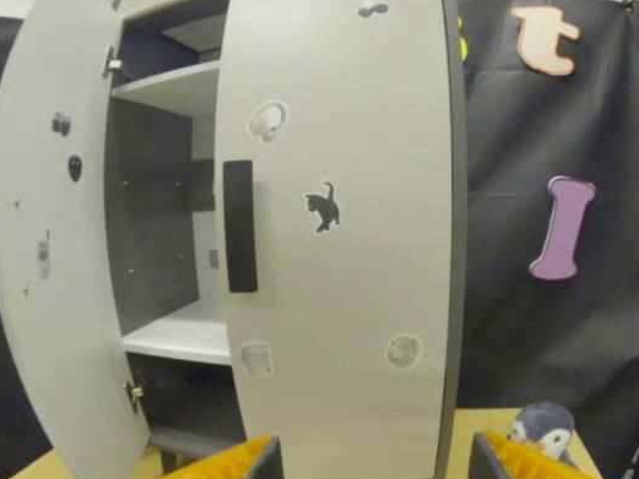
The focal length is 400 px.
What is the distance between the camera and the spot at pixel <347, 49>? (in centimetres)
37.6
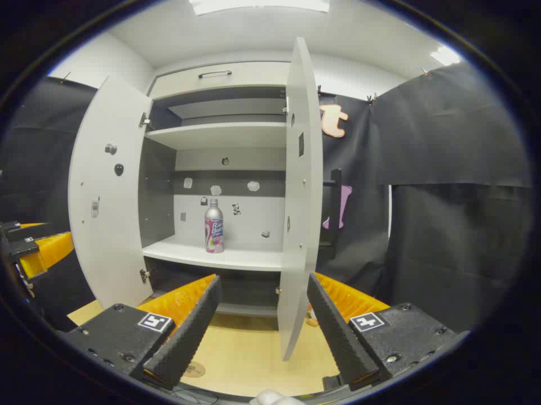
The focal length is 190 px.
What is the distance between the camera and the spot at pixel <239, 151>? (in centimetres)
69.7
